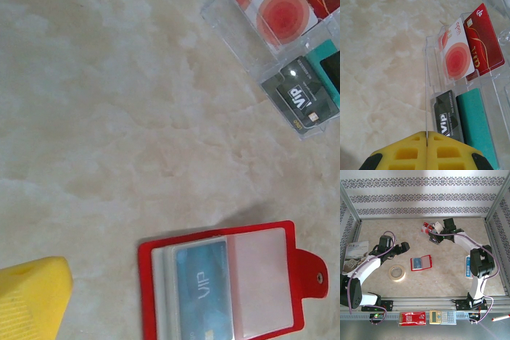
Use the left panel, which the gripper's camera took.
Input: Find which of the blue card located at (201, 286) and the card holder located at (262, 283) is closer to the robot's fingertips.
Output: blue card
